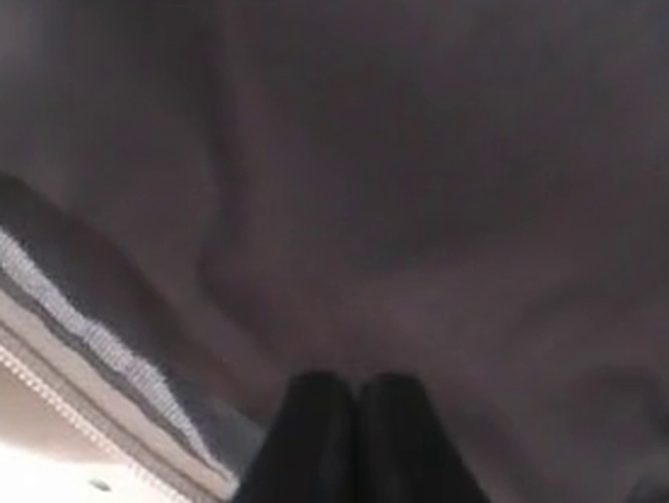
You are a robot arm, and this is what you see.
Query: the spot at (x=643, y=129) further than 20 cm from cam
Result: Yes
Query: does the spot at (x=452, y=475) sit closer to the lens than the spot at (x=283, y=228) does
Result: Yes
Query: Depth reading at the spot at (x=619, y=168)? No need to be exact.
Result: Somewhere near 28 cm.
